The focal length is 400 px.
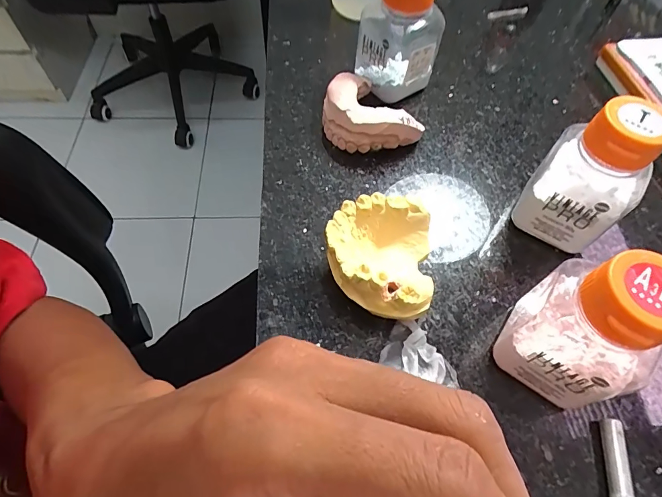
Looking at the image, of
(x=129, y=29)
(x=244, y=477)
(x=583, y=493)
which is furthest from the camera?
(x=129, y=29)

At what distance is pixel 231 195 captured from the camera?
47.00 inches

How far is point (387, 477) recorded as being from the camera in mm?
73

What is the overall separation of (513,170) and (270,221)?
0.15 m

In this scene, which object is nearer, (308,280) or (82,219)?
(308,280)

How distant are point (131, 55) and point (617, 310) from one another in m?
2.14

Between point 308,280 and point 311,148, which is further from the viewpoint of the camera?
point 311,148

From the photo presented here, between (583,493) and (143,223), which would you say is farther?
(143,223)

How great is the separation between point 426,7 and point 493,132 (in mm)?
87

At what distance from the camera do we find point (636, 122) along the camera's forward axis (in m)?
0.16

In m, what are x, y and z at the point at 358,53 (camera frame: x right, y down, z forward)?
(0.018, -0.126, 0.257)

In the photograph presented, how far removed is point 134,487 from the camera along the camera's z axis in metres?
0.09

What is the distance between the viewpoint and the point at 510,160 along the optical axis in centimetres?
24.7

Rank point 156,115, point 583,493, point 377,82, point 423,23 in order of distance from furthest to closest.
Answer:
point 156,115 > point 377,82 > point 423,23 > point 583,493

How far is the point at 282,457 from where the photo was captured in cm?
7.8

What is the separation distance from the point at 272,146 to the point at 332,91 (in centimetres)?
4.9

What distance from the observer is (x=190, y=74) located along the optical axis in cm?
155.1

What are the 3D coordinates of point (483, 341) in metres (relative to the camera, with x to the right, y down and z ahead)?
(0.072, 0.044, 0.188)

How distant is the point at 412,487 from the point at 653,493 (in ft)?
0.51

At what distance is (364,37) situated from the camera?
0.797 feet

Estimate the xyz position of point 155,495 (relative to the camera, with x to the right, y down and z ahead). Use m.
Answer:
(-0.039, 0.055, 0.088)

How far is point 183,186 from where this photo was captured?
145.0 centimetres

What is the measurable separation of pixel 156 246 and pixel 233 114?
57.0 cm
